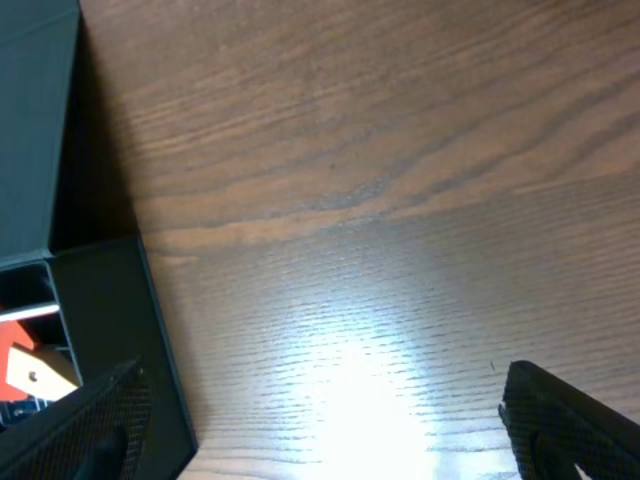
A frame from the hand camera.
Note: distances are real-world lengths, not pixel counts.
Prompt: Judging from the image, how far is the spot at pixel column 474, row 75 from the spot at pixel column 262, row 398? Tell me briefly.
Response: It comes to 26 centimeters.

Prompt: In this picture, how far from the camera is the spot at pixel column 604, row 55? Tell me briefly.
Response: It's 23 centimeters away.

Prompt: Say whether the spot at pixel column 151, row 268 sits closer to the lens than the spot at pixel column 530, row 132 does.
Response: no

